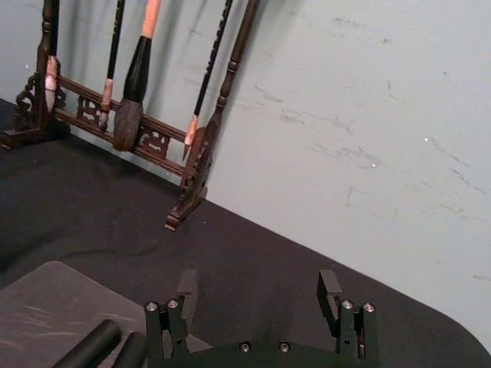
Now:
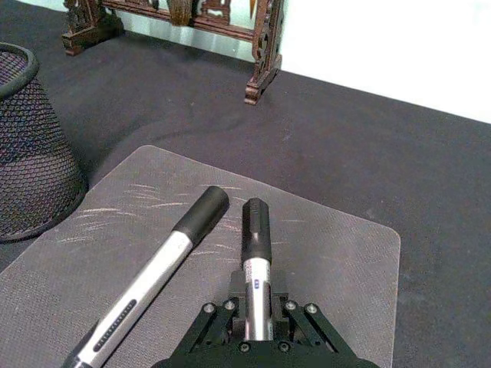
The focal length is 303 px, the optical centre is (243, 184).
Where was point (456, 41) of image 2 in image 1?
[338, 209]
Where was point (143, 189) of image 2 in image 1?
[35, 313]
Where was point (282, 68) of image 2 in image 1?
[207, 198]
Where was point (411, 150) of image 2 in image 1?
[299, 295]
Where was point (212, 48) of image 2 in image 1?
[148, 168]
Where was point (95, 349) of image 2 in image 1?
out of view
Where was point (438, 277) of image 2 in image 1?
out of view
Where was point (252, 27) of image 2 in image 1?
[183, 165]
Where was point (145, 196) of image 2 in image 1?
[34, 322]
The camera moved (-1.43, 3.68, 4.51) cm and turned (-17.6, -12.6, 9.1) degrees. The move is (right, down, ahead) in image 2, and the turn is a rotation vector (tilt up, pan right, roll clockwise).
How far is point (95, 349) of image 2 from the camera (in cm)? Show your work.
In image 1: out of view, so can't triangulate
Estimated depth ≈ 14.6 cm
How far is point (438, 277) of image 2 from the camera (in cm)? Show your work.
In image 1: out of view, so can't triangulate
Estimated depth ≈ 20.3 cm
